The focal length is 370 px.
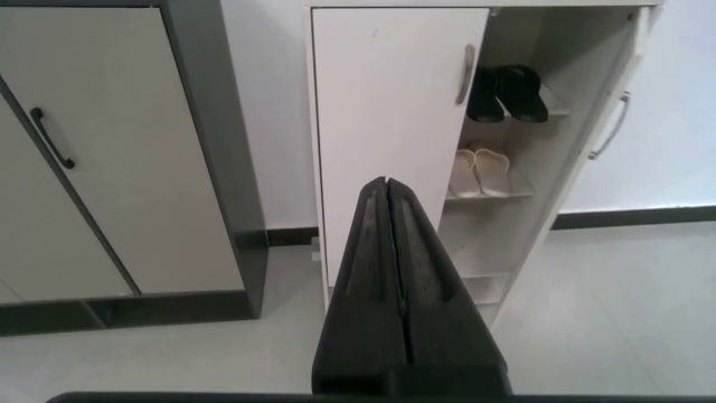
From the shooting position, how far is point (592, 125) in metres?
0.72

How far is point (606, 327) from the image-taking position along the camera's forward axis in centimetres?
108.2

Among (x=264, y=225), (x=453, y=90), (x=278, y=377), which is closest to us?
(x=453, y=90)

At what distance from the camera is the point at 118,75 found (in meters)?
0.57

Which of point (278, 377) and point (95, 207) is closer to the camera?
point (95, 207)

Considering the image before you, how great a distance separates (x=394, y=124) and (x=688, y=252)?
4.242ft

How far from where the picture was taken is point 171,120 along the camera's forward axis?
2.058 feet

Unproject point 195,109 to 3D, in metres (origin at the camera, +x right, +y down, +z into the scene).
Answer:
(-0.270, -0.167, 0.625)

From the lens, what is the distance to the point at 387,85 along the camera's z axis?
24.61 inches

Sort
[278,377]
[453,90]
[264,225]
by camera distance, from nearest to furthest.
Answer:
[453,90] < [278,377] < [264,225]

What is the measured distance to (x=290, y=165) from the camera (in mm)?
1087

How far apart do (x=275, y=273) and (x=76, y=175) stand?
629mm

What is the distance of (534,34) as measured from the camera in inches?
34.92

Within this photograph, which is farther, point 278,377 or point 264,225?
point 264,225

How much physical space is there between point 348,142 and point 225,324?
699mm

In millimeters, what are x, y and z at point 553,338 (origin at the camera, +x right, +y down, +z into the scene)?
(577, 380, 1060)

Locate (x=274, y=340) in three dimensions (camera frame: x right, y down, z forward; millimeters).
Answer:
(-226, 378, 1043)

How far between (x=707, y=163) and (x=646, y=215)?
9.69 inches

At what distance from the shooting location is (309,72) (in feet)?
1.93

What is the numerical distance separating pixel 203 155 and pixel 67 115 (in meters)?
0.22

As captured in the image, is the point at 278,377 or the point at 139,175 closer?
the point at 139,175

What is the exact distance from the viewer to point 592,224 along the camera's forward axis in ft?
4.52

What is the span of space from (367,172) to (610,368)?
0.88 meters
